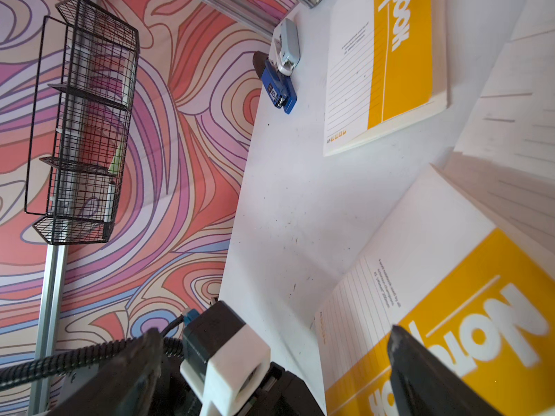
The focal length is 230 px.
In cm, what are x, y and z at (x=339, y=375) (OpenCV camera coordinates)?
(5.3, 13.3, 19.8)

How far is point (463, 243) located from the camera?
131 millimetres

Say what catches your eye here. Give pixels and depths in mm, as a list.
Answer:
- cover [477,306]: 115 mm

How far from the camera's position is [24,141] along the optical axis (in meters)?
0.462

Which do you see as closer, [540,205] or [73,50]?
[540,205]

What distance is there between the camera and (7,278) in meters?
0.492

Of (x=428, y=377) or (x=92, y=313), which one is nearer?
(x=428, y=377)

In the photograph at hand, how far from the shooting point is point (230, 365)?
0.412 feet

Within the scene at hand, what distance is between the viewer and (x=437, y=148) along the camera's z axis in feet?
0.631

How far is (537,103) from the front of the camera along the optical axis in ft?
0.466

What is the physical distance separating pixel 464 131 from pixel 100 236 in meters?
0.561

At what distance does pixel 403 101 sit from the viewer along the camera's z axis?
205mm

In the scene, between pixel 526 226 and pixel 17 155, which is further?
pixel 17 155

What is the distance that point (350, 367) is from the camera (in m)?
0.189

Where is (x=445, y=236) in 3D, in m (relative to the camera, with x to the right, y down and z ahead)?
(0.104, 0.016, 0.144)

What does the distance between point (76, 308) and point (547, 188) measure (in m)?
0.808

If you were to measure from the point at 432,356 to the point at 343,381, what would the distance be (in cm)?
14.7

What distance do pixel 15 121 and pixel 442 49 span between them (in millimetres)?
701
